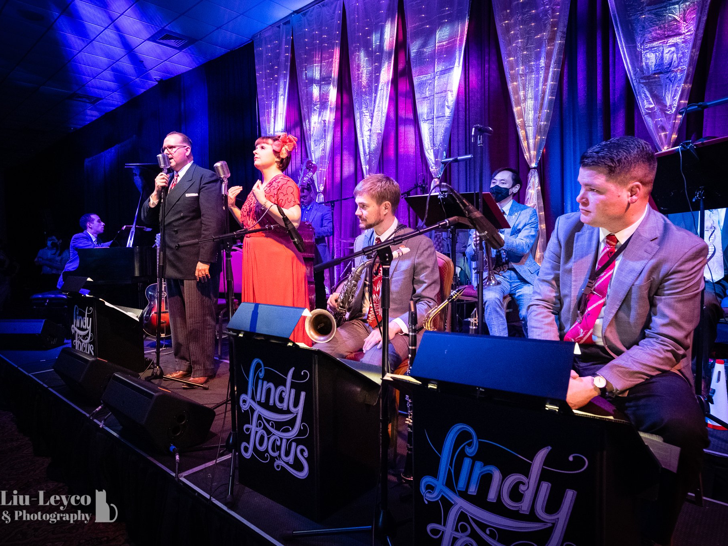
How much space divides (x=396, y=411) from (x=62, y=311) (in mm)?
6813

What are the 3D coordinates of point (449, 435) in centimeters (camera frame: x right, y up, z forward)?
(24, -46, 129)

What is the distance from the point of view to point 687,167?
98.7 inches

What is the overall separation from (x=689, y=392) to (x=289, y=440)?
147cm

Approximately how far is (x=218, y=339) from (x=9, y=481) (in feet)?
7.12

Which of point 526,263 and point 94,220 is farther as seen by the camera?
point 94,220

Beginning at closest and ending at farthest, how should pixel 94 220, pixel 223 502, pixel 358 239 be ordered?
pixel 223 502, pixel 358 239, pixel 94 220

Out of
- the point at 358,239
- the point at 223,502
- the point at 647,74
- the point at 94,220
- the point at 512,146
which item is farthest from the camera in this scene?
the point at 94,220

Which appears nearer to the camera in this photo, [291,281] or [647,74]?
[291,281]

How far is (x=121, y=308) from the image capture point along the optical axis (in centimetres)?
385

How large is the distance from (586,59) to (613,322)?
147 inches

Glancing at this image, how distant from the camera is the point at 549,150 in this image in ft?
15.6

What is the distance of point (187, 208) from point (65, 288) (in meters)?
1.42

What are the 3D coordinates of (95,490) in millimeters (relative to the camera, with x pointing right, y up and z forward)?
(-1583, -1280, 2583)

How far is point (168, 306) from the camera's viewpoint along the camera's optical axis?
3751mm

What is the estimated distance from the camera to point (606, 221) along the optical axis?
1.86 metres

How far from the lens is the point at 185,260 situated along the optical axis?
11.7ft

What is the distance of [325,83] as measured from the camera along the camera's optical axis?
6.57m

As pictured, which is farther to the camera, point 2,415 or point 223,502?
point 2,415

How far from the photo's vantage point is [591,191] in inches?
71.9

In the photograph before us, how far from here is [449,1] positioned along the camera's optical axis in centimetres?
528

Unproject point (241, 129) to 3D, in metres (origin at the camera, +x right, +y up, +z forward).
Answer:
(-2.19, 2.55, 7.90)

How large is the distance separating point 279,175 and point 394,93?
3.29 metres
